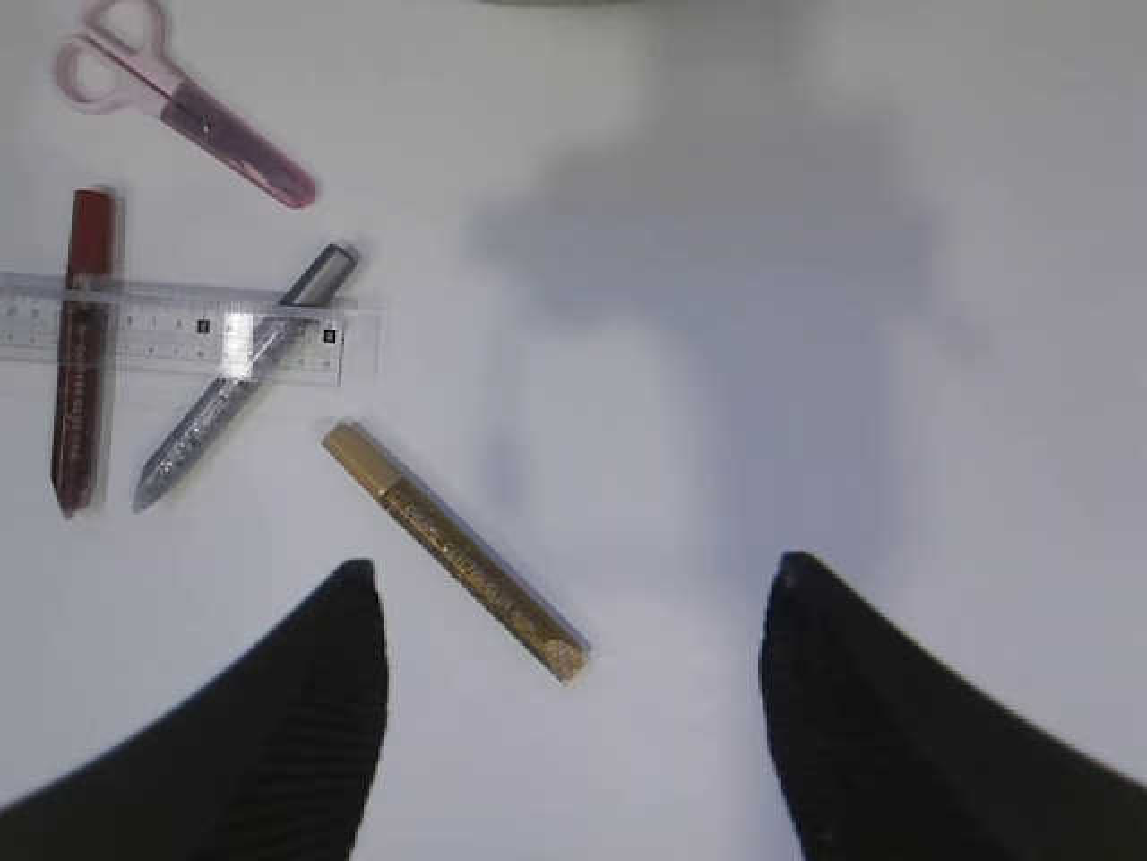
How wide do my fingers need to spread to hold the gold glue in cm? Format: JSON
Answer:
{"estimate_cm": 1.9}
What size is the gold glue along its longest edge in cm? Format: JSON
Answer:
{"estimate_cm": 13.2}
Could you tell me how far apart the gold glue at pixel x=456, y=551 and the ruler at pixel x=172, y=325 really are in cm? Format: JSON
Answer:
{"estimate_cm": 14.0}
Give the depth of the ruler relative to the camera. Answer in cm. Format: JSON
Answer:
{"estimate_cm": 34.1}
